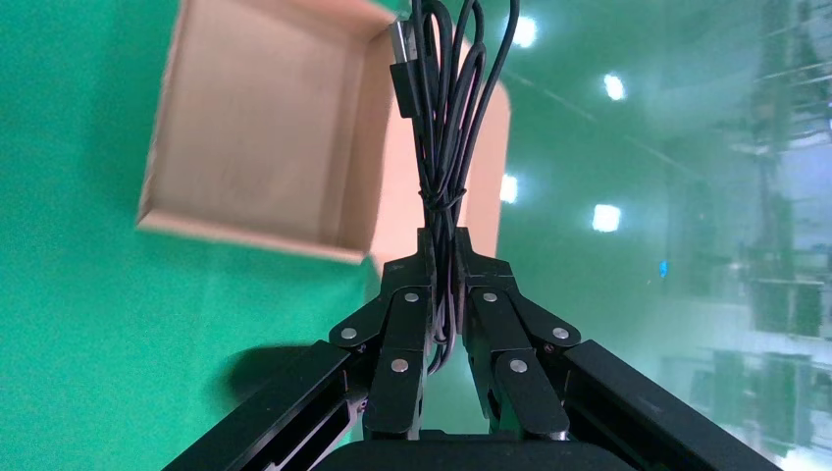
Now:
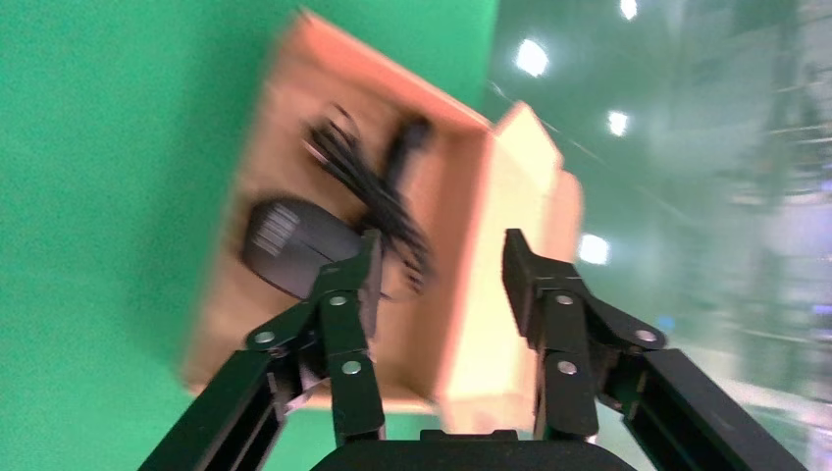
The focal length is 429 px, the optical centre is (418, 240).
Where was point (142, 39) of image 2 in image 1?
out of view
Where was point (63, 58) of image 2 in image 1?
out of view
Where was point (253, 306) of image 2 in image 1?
[184, 169]
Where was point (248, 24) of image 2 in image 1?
out of view
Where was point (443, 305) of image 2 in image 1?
[368, 172]
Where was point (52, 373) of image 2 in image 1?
[4, 216]
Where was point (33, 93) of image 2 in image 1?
out of view
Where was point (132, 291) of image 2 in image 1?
[69, 151]
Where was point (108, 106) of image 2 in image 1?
out of view
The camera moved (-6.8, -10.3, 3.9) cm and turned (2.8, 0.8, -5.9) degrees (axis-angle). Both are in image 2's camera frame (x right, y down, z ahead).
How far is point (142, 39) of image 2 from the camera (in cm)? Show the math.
In image 1: out of view, so can't triangulate
Estimated depth ≈ 26.3 cm
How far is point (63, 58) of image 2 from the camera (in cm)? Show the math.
In image 1: out of view, so can't triangulate
Estimated depth ≈ 24.0 cm
